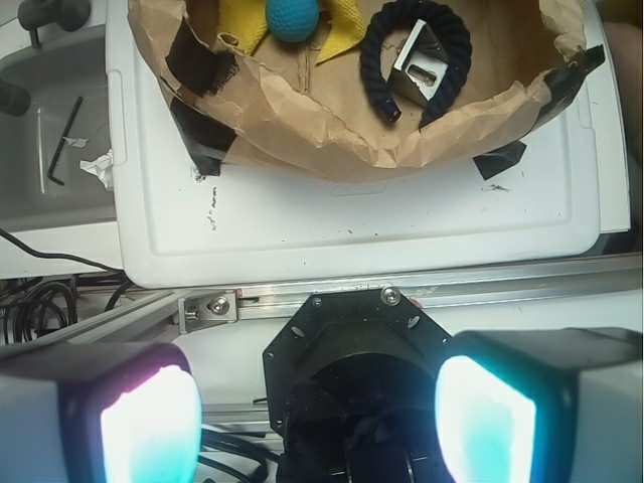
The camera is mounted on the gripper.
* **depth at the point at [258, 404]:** 0.28 m
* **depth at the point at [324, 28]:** 0.28 m
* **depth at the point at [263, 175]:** 0.28 m
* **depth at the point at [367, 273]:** 0.28 m
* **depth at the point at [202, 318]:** 0.27 m
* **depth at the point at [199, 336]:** 0.28 m
